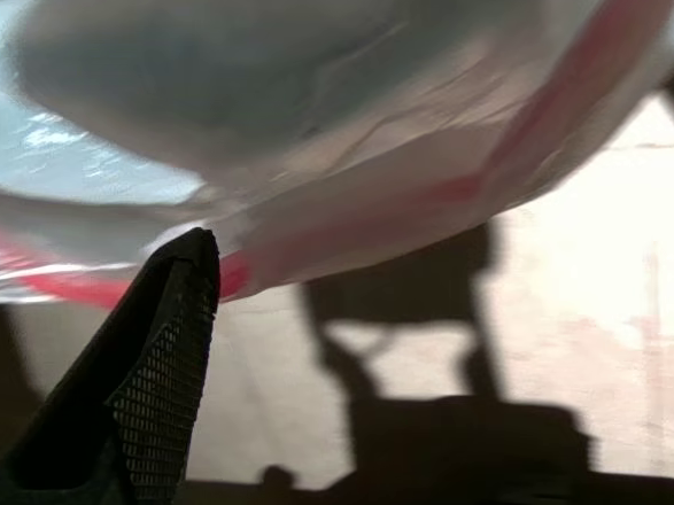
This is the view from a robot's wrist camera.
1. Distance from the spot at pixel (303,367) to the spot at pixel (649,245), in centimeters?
~26.4 cm
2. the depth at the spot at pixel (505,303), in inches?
~19.1 in
